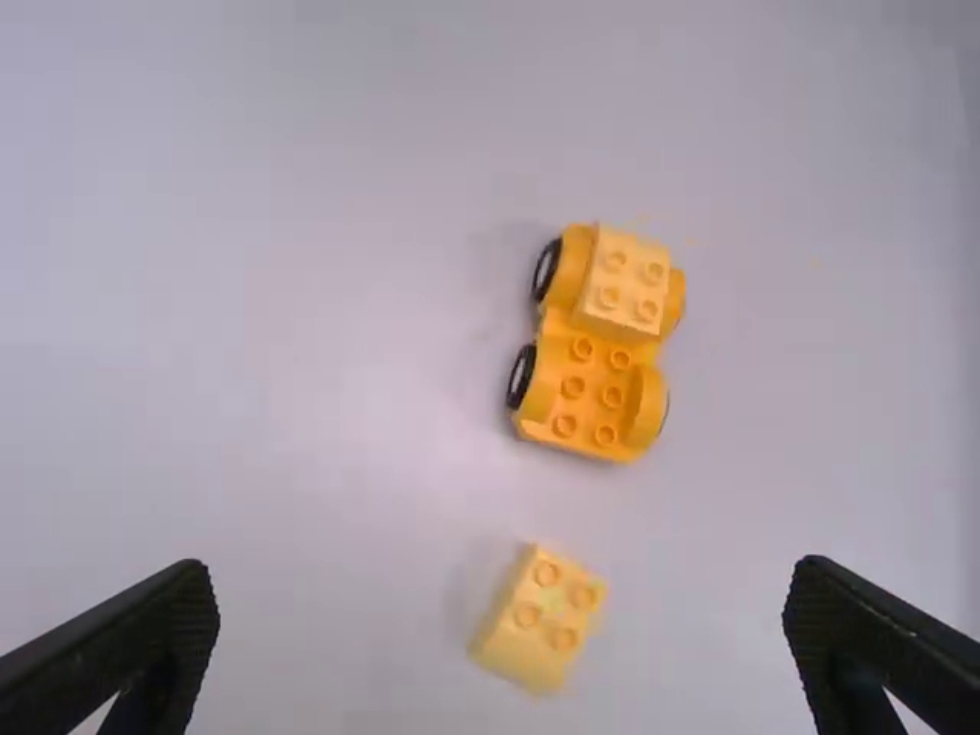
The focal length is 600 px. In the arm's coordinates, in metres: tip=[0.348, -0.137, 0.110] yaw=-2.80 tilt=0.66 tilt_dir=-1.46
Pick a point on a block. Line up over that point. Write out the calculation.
Block: at (529, 642)
Going straight down, the gripper lands at: (443, 529)
Offset right in the picture ≈ 0.030 m
Offset up in the picture ≈ -0.040 m
Picture right, in the arm's axes = (cos(yaw), sin(yaw)) = (cos(-2.80), sin(-2.80)) = (-0.942, -0.335)
Picture up, in the arm's axes = (-sin(yaw), cos(yaw)) = (0.335, -0.942)
Move = offset right · picture right + offset up · picture up = 0.030 · (-0.942, -0.335) + (-0.040) · (0.335, -0.942) = (-0.042, 0.028) m
Target = tip + move = (0.348, -0.137) + (-0.042, 0.028) = (0.306, -0.109) m
Distance to move = √((-0.042)² + 0.028²) = 0.050 m
Lined up to begin with (within 0.02 m)? 0.050 ≥ 0.02, so no
